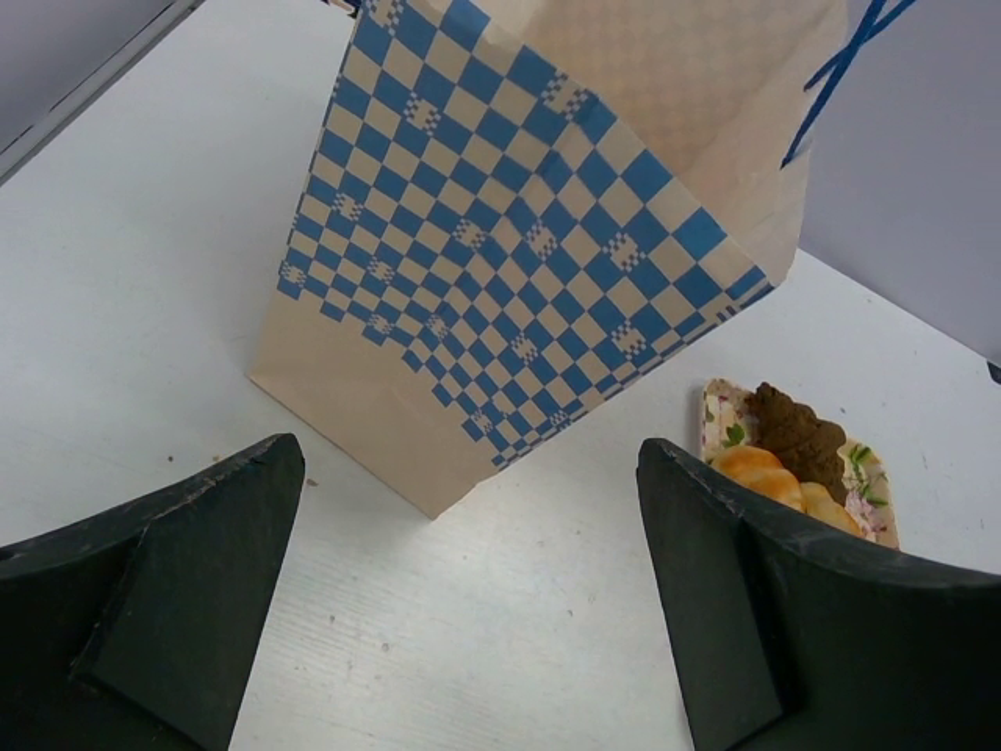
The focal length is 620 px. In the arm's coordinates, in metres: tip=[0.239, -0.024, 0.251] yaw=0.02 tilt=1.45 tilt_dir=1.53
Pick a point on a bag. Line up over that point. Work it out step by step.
Bag: pixel (548, 196)
Spot straight below the gripper: (298, 619)
Error right in the picture ~ 0.025 m
Error up in the picture ~ 0.096 m
Picture right, in the arm's axes = (cos(yaw), sin(yaw)) = (cos(0.02), sin(0.02)) = (1.000, 0.020)
Picture up, in the arm's axes = (-sin(yaw), cos(yaw)) = (-0.020, 1.000)
Move = error right * picture right + error up * picture up = 0.025 * (1.000, 0.020) + 0.096 * (-0.020, 1.000) = (0.023, 0.097) m
Target = tip + move = (0.239, -0.024) + (0.023, 0.097) = (0.262, 0.073) m
Length of the move = sqrt(0.023**2 + 0.097**2) = 0.100 m
Lined up before the move (within 0.02 m)? 0.100 >= 0.02, so no
